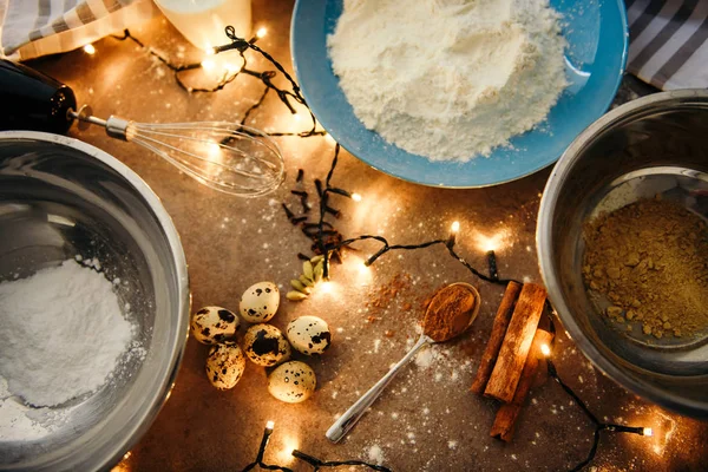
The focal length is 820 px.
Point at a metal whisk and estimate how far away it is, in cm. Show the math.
Location: (203, 150)
Edges: (69, 112), (283, 174)
Size in the image = √((283 − 69)² + (174 − 112)²) = 223 px
Actual size ≈ 16.2 cm
Distance = focal length × actual size ÷ size in the image = 820 × 16.2 ÷ 223 = 59.6 cm
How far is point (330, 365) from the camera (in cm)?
55.9
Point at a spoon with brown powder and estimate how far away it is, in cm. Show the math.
Location: (434, 330)
Edges: (329, 439), (474, 288)
Size in the image = √((474 − 329)² + (439 − 288)²) = 209 px
Actual size ≈ 13.9 cm
Distance = focal length × actual size ÷ size in the image = 820 × 13.9 ÷ 209 = 54.5 cm
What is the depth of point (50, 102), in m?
0.555
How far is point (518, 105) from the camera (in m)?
0.550
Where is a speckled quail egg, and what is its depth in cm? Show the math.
Location: (292, 382)
Edges: (268, 386), (316, 379)
Size in the image = √((316 − 268)² + (386 − 379)²) = 49 px
Actual size ≈ 3.2 cm
Distance = focal length × actual size ÷ size in the image = 820 × 3.2 ÷ 49 = 53.6 cm
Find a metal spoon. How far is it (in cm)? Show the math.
Location: (393, 372)
Edges: (328, 438), (476, 289)
Size in the image = √((476 − 328)² + (438 − 289)²) = 210 px
Actual size ≈ 13.8 cm
Distance = focal length × actual size ÷ size in the image = 820 × 13.8 ÷ 210 = 53.9 cm
